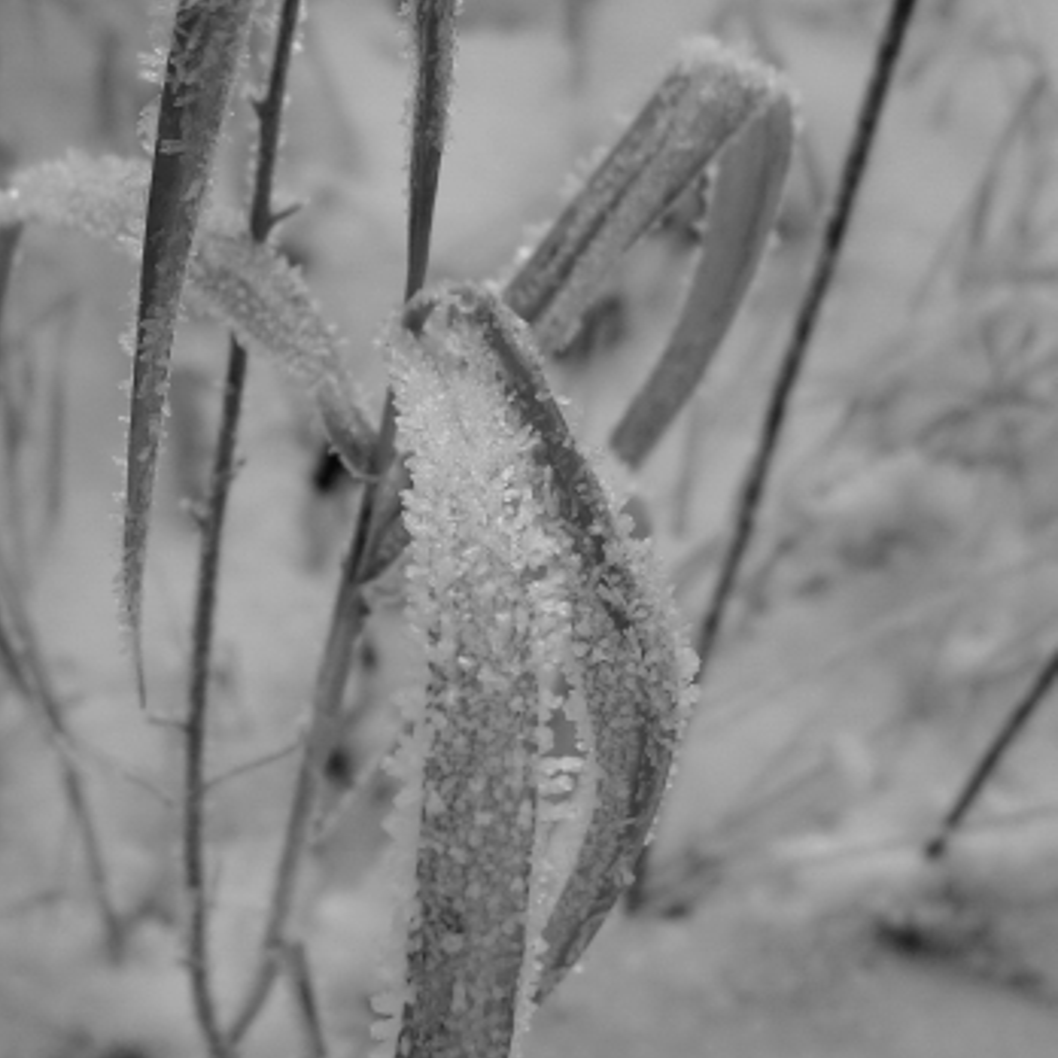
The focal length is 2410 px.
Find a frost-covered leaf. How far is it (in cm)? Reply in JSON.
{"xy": [214, 44], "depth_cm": 19.1}
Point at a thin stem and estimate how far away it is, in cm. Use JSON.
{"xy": [202, 700], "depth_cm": 26.2}
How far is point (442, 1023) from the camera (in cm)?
20.1
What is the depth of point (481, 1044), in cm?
20.2
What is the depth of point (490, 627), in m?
0.202
